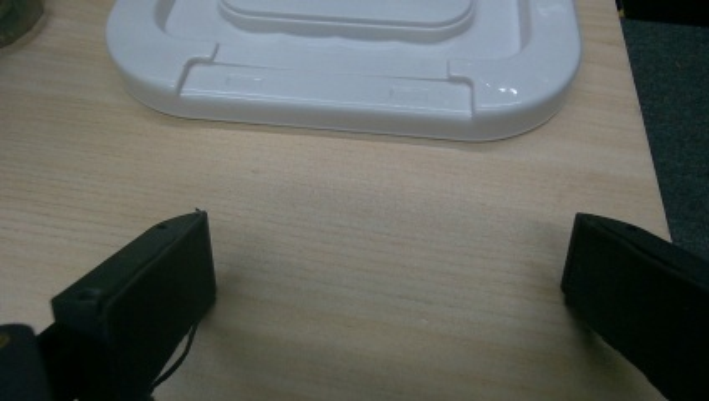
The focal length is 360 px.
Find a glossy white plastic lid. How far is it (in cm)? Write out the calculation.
Pixel: (432, 69)
Edge pixels: (119, 70), (576, 70)
Span in pixels = 576 - 119 = 457 px
True span ≈ 14.9 cm
Distance from the camera = focal length · true span / span in pixels = 360 · 14.9 / 457 = 11.7 cm
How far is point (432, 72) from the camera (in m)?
0.120
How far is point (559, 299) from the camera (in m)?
0.097
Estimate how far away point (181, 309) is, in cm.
6.9
